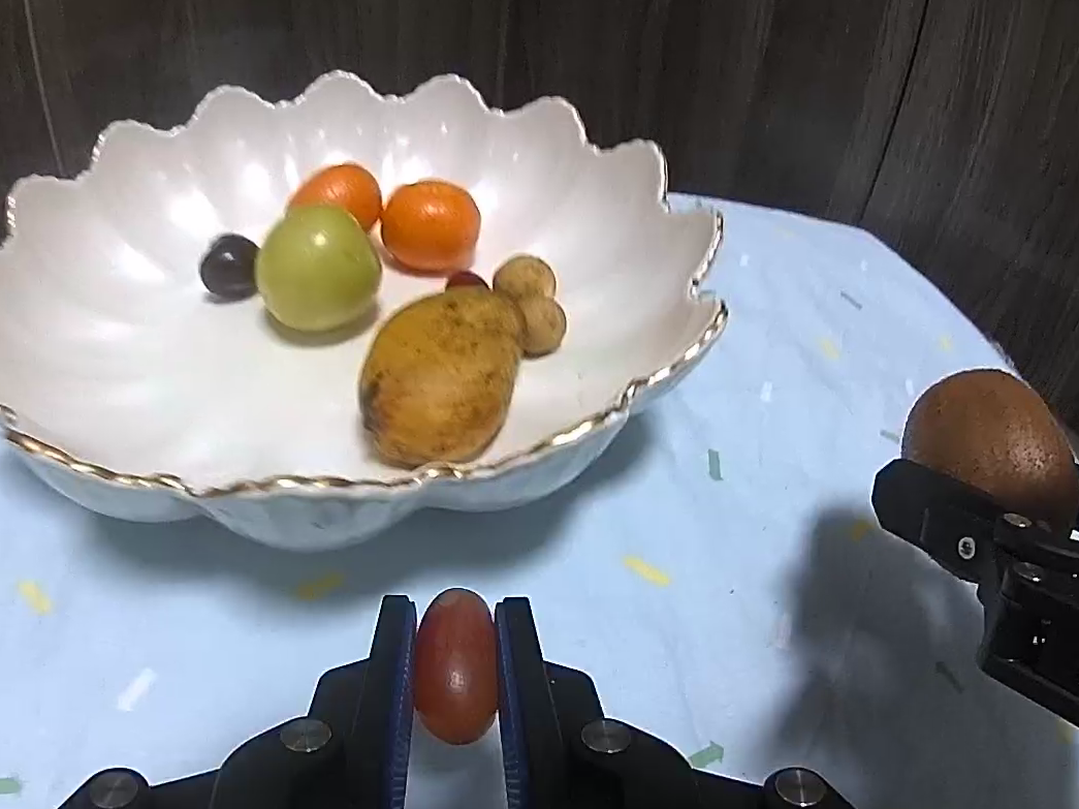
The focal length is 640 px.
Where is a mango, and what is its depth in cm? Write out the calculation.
Pixel: (447, 382)
Edges: (366, 358), (513, 394)
Size in pixels = √((513 - 366)² + (394 - 358)²) = 151 px
Real size ≈ 4.5 cm
Distance from the camera = focal length · real size / size in pixels = 640 · 4.5 / 151 = 19.1 cm
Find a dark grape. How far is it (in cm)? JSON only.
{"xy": [227, 267], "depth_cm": 24.3}
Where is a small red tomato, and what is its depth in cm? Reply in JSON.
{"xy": [454, 673], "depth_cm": 10.7}
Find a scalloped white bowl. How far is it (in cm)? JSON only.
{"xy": [91, 289], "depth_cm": 23.5}
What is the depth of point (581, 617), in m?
0.177
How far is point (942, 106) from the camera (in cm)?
29.3
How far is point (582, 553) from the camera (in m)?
0.191
